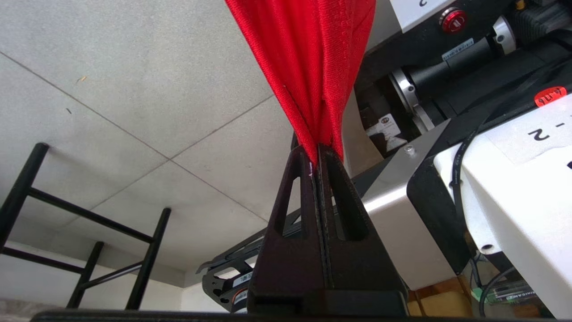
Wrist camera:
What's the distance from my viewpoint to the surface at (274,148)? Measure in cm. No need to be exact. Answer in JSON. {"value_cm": 84}
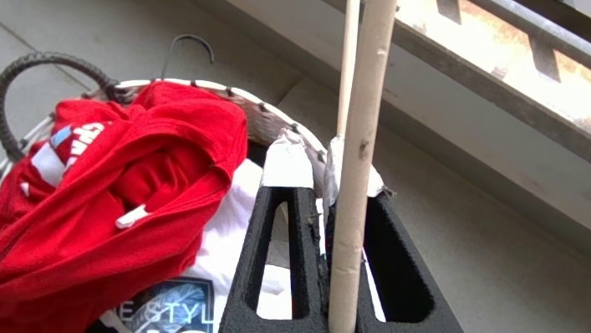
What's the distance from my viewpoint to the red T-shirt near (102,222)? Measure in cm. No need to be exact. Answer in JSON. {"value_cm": 43}
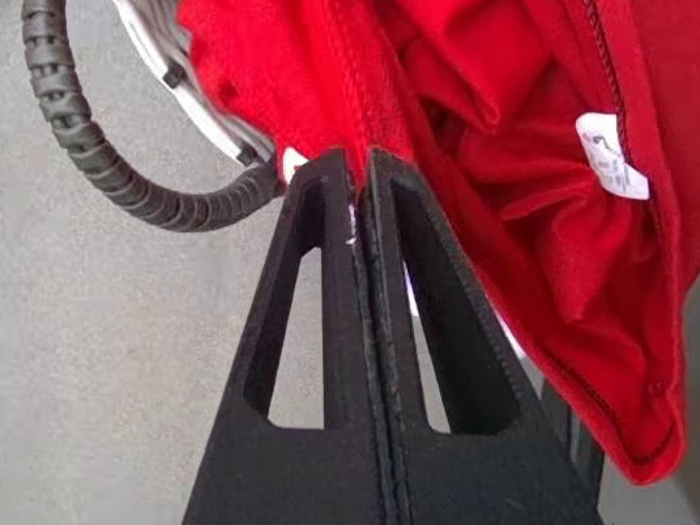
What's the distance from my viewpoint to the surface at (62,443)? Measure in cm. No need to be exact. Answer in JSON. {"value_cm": 73}
